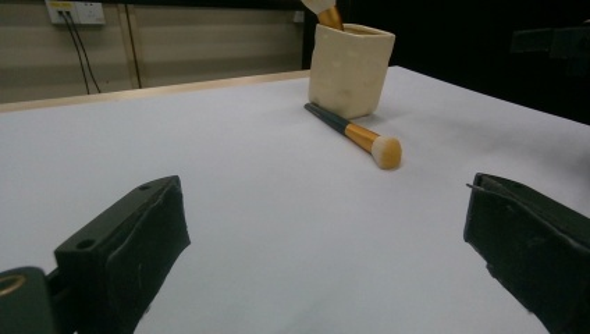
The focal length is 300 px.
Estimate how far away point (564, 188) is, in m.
0.315
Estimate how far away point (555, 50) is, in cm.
27.6
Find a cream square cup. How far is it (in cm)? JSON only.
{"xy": [351, 56], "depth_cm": 35.5}
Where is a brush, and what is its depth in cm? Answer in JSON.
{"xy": [384, 146], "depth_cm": 30.9}
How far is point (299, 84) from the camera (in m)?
0.520
